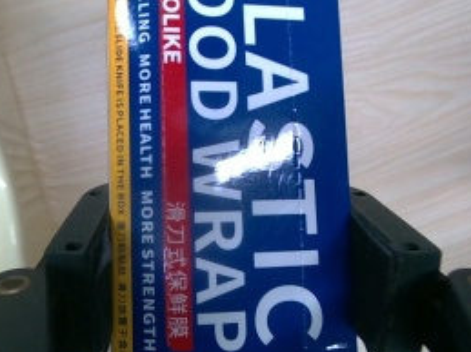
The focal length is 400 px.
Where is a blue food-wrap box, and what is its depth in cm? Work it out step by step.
Location: (230, 182)
Endpoints: (111, 188), (348, 184)
Apparent span = √((348 - 111)² + (188 - 184)²) = 237 px
True span ≈ 5.3 cm
Distance from the camera = focal length · true span / apparent span = 400 · 5.3 / 237 = 8.9 cm
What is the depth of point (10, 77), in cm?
27.5
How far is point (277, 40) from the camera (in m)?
0.09
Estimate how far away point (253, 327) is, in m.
0.08
